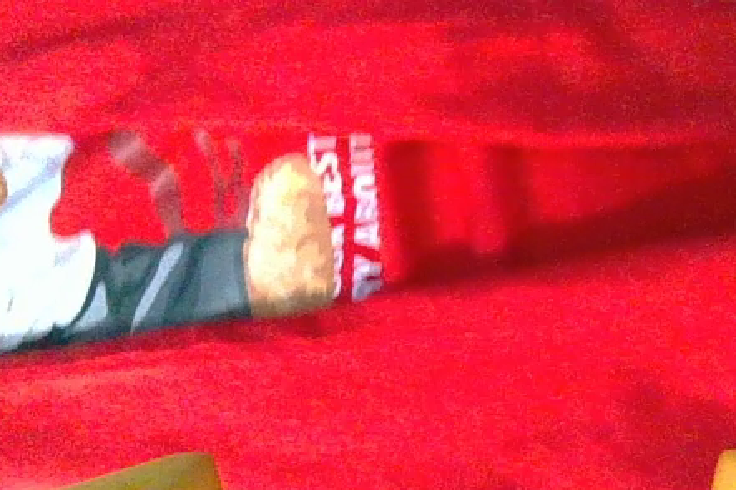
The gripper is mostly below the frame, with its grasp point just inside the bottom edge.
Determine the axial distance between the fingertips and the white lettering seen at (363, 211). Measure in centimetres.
11.1cm.
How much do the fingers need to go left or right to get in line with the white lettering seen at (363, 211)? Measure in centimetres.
Left 3.0cm.
